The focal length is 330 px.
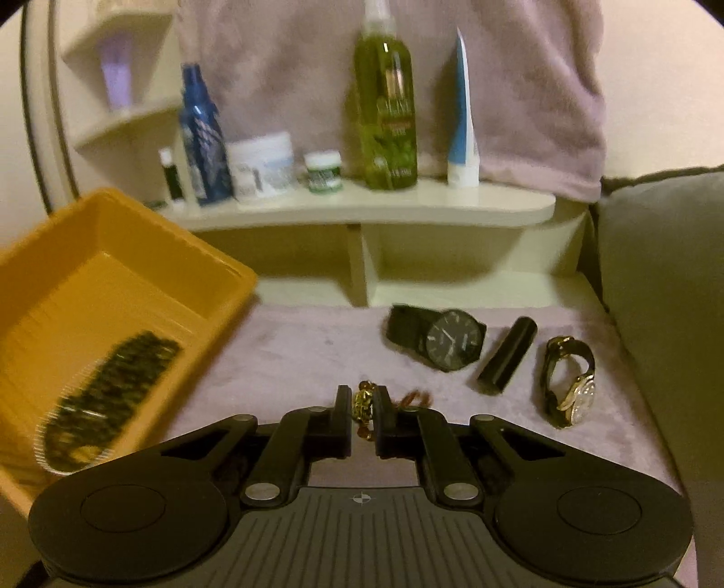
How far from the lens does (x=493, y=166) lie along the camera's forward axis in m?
0.262

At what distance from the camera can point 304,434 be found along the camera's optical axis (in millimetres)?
79

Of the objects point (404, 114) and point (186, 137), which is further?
point (186, 137)

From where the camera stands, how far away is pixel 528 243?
0.316 m

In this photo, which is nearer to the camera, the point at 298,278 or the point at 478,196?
the point at 478,196

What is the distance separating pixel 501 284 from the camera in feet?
1.049

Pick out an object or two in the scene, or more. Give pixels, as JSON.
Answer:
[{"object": "amber bead bracelet", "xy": [362, 405]}]

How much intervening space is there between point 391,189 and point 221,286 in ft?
0.558

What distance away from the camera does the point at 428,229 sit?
1.092ft

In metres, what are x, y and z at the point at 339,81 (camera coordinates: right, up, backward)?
(-0.019, 0.205, -0.252)

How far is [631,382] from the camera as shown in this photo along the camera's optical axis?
0.186 meters

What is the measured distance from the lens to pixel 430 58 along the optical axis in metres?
0.222

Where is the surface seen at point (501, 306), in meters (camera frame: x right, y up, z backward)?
(0.128, 0.004, -0.291)

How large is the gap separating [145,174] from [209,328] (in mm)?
291

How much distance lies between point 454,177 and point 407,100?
74 mm

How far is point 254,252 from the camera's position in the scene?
379mm

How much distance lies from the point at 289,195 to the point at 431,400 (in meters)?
0.206

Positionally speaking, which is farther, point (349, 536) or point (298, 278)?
point (298, 278)
